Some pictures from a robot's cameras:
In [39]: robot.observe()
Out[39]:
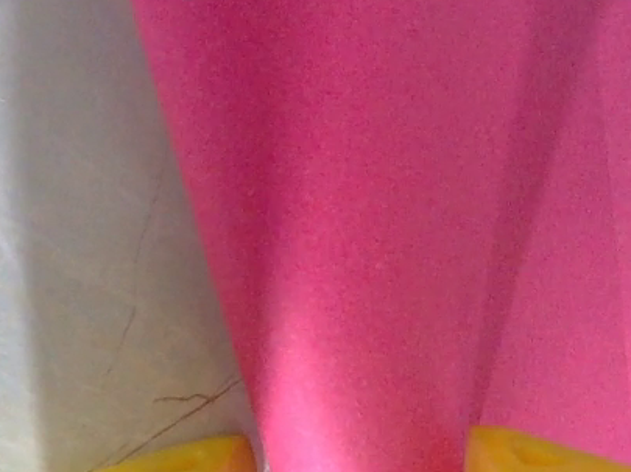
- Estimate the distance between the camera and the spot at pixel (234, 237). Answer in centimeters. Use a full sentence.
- The camera sees the spot at pixel (234, 237) at a depth of 8.3 cm.
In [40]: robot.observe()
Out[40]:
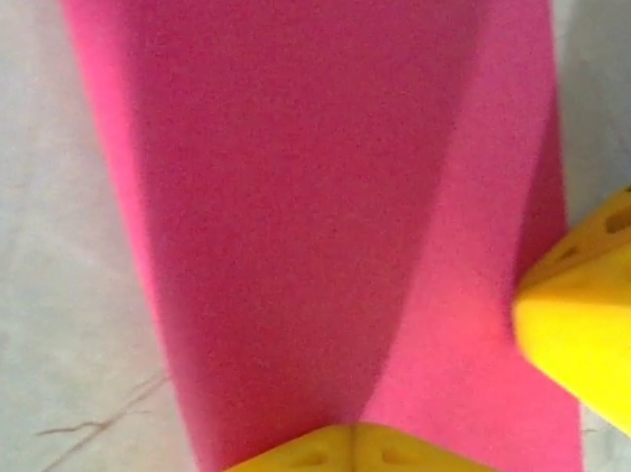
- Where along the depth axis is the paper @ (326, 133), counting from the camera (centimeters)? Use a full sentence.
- The paper @ (326, 133) lies at roughly 9.3 cm from the camera.
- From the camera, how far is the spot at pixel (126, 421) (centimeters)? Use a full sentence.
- The spot at pixel (126, 421) lies at roughly 8.3 cm from the camera.
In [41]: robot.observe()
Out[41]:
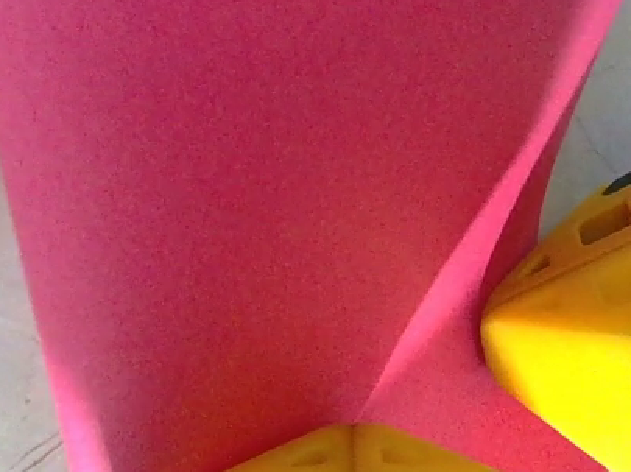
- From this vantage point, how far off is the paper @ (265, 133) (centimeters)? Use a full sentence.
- In this image, the depth of the paper @ (265, 133) is roughly 8.0 cm.
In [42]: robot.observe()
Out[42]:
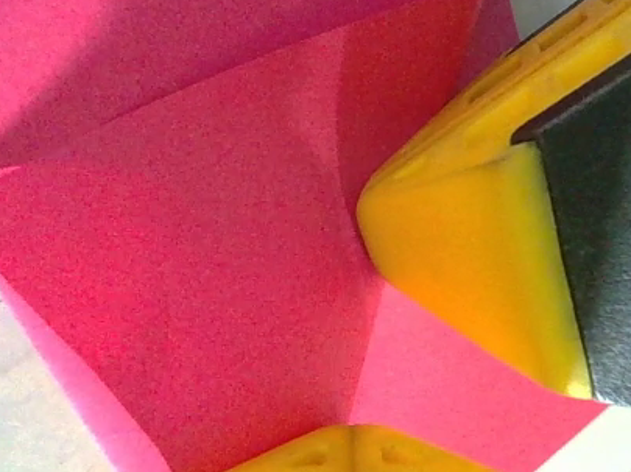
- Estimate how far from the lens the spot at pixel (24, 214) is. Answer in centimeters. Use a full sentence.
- The depth of the spot at pixel (24, 214) is 7.3 cm.
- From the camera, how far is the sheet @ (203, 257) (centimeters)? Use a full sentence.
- Judging by eye, the sheet @ (203, 257) is 8.2 cm from the camera.
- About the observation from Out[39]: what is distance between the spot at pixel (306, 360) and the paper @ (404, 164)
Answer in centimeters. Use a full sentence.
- The vector from the spot at pixel (306, 360) to the paper @ (404, 164) has a length of 3.3 cm.
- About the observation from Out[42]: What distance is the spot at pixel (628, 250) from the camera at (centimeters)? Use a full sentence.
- The camera depth at the spot at pixel (628, 250) is 6.2 cm.
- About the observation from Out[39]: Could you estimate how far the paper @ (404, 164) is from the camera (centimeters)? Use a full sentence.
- The paper @ (404, 164) lies at roughly 9.1 cm from the camera.
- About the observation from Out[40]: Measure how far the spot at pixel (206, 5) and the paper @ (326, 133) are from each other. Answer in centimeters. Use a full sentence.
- The direct distance between the spot at pixel (206, 5) and the paper @ (326, 133) works out to 2.5 cm.
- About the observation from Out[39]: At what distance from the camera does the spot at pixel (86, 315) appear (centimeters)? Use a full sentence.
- Along the camera's viewing axis, the spot at pixel (86, 315) is 7.8 cm out.
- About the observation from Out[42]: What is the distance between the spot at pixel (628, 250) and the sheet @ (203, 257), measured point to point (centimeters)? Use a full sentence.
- The real-world distance between the spot at pixel (628, 250) and the sheet @ (203, 257) is approximately 5.2 cm.
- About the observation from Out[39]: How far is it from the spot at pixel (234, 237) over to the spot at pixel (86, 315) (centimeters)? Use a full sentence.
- The spot at pixel (234, 237) and the spot at pixel (86, 315) are 2.1 cm apart.
